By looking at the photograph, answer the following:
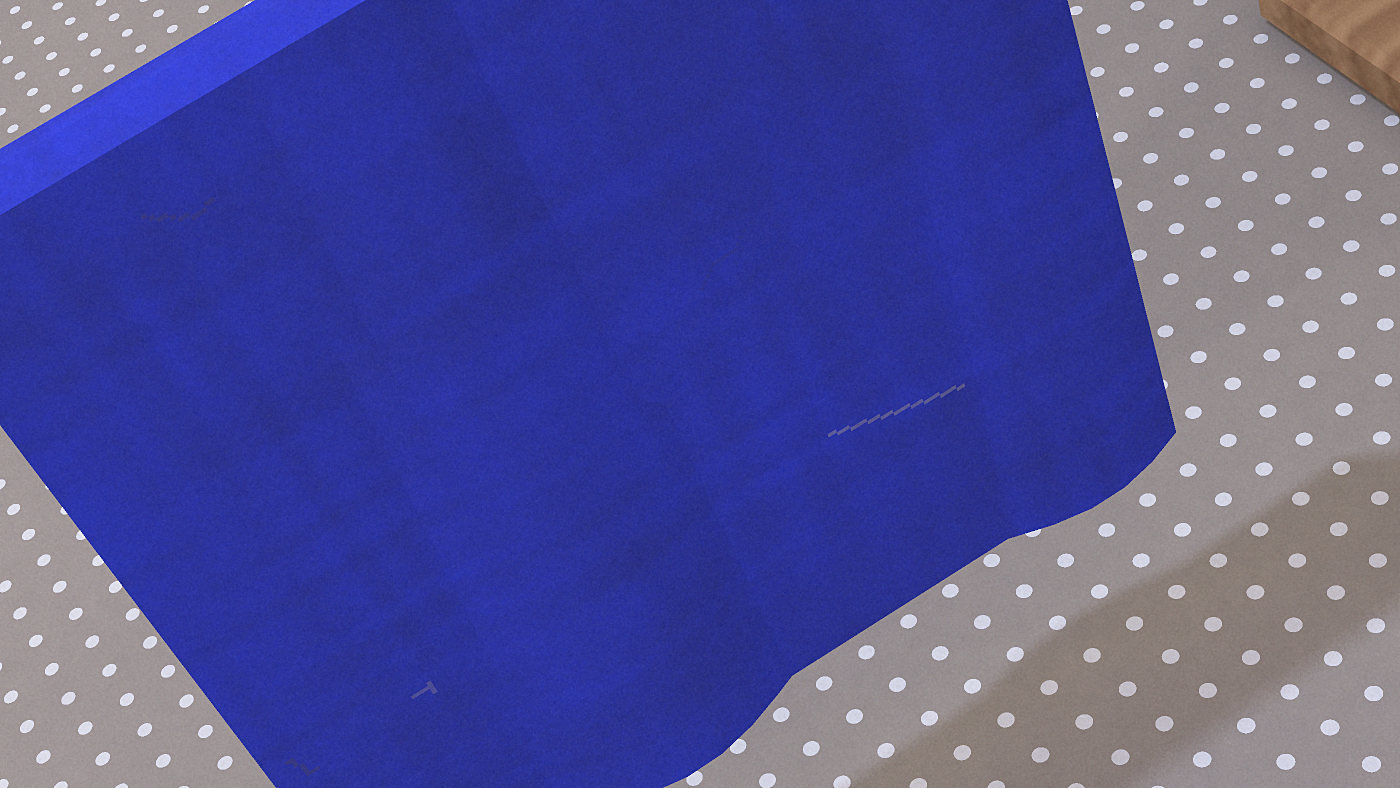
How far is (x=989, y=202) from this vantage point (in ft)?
1.01

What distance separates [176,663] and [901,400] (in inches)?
6.51

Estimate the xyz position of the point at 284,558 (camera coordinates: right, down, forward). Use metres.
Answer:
(-0.050, 0.020, 0.289)

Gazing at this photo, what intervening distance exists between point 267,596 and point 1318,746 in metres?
0.16

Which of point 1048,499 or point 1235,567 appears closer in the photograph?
point 1048,499

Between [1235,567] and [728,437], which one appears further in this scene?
[1235,567]

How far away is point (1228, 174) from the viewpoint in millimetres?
432

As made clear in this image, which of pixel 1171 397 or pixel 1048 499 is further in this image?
pixel 1171 397

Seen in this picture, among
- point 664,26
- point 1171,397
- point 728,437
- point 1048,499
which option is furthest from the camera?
point 1171,397

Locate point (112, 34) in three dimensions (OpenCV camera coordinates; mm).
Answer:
(-138, -85, 561)

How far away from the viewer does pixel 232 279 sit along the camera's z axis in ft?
0.86

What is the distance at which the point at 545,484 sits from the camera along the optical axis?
0.980 ft

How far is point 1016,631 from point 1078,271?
0.258 ft

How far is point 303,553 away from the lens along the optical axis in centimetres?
29.0

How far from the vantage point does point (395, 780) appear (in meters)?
0.32

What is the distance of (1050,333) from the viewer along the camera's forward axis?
327 millimetres

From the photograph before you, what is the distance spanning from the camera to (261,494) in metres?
0.28

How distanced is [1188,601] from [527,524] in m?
0.12

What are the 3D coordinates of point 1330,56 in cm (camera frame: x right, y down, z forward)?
(11.6, -6.2, 43.8)

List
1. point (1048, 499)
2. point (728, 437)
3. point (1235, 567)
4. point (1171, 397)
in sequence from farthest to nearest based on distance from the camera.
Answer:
point (1171, 397) → point (1235, 567) → point (1048, 499) → point (728, 437)

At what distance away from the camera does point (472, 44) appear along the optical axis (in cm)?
26.2

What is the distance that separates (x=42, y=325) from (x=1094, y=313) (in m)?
0.14

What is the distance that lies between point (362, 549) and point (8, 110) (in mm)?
297
